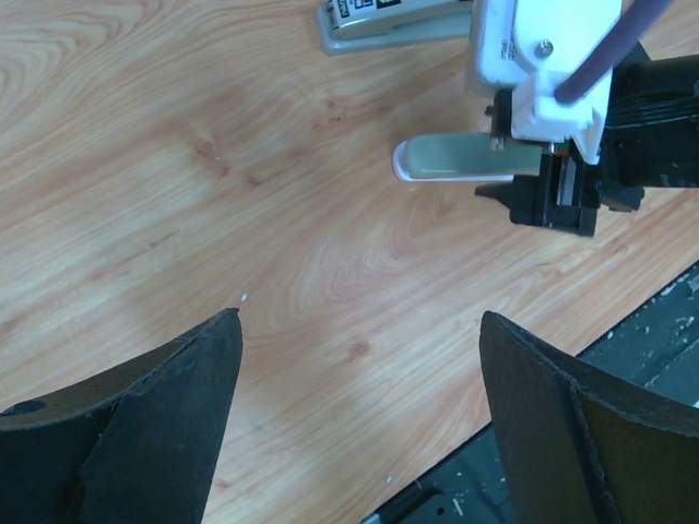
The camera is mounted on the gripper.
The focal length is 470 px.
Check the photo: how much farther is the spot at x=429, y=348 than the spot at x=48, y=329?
7.4 centimeters.
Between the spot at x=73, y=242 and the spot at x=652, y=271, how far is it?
47.2 centimeters.
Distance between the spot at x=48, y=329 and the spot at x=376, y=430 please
23.0 centimeters.
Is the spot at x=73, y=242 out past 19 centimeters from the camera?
Yes.
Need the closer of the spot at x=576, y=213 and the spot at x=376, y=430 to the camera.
The spot at x=576, y=213.
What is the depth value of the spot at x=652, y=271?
42.9 centimeters.
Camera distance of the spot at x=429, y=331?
36.4 centimeters.
